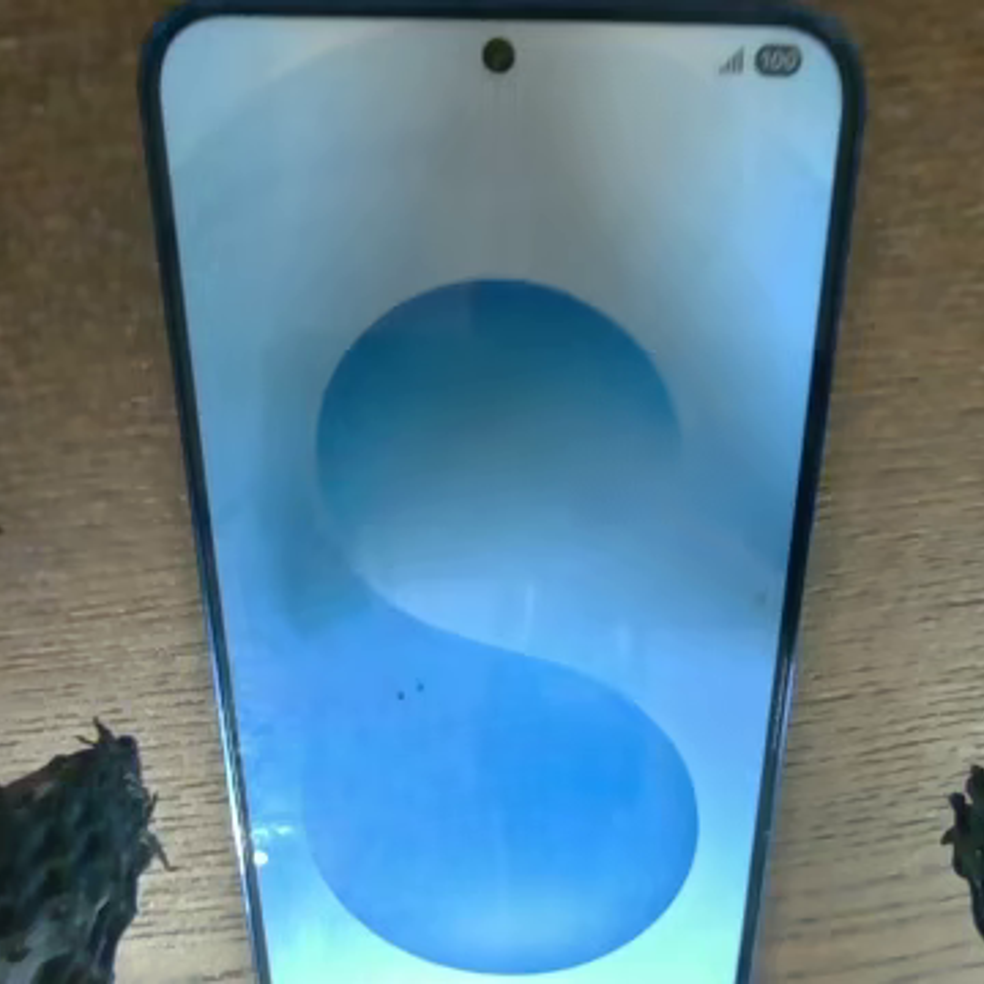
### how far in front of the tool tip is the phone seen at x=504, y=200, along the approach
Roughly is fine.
Around 3 centimetres

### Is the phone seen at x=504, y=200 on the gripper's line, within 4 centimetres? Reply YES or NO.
NO

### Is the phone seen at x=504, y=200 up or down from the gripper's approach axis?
Up

